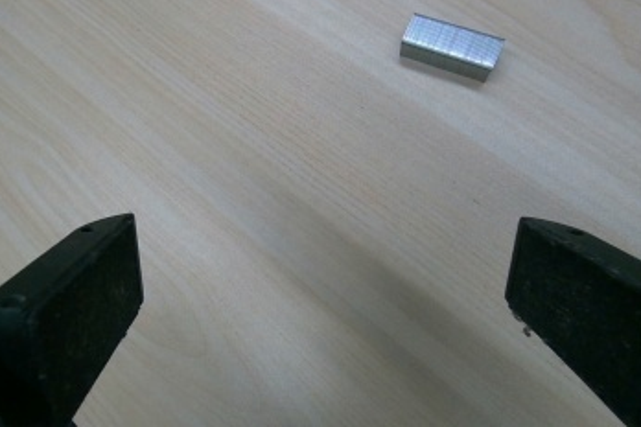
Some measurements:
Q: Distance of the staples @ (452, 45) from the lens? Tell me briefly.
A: The staples @ (452, 45) sits 14.3cm from the camera.
